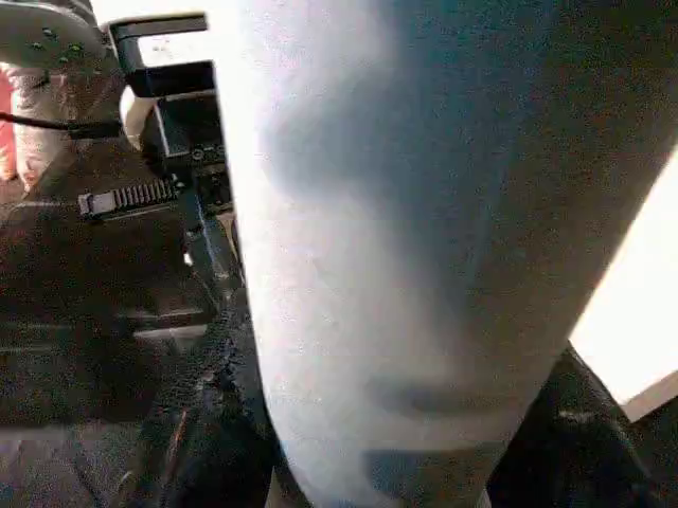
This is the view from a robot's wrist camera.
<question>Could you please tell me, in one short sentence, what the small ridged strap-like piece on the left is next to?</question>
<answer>It is next to the black mechanical part to the left of the big pale object.</answer>
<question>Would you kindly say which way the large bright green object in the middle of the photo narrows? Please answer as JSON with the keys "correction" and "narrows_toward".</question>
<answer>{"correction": "The large object in the middle is whitish, not bright green.", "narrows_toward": "bottom"}</answer>
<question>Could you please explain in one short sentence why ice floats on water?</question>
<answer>Ice floats because it is less dense than liquid water.</answer>
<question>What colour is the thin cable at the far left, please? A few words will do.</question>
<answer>Black or very dark</answer>
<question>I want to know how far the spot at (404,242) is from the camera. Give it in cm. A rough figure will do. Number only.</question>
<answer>5</answer>
